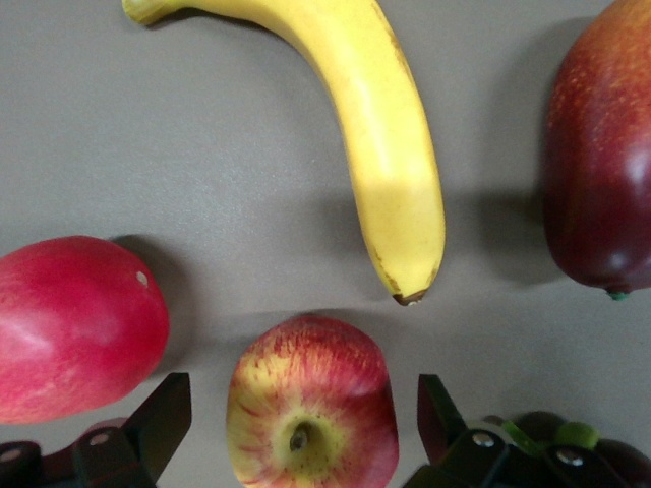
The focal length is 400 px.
EE vertical move in image to aim at the long yellow banana at column 344, row 38 - up
the apple at column 310, row 416 z distance from camera - 6in
the long yellow banana at column 344, row 38 horizontal side vs hand - right
